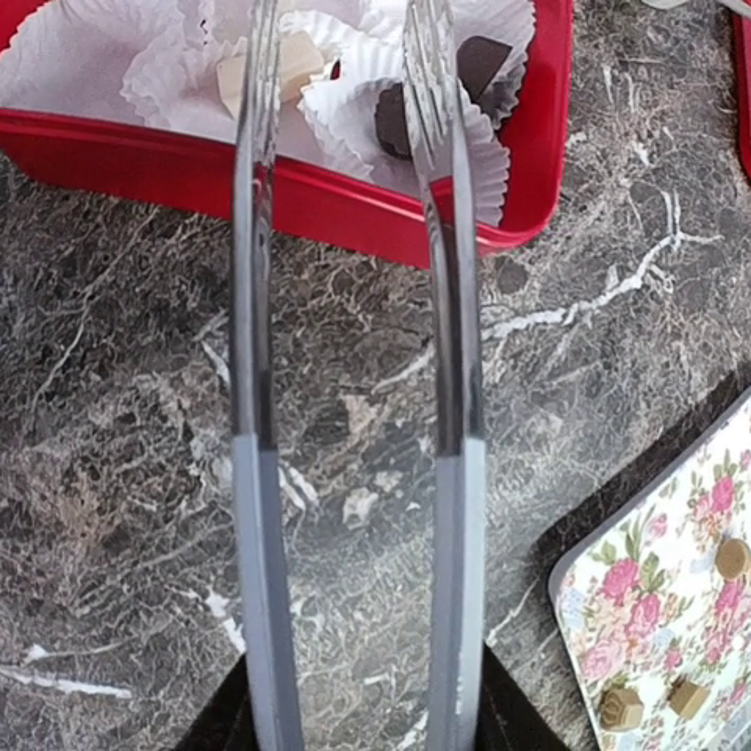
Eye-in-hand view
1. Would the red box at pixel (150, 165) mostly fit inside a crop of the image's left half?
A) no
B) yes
B
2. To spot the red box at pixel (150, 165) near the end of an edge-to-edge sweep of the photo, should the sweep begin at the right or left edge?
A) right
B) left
A
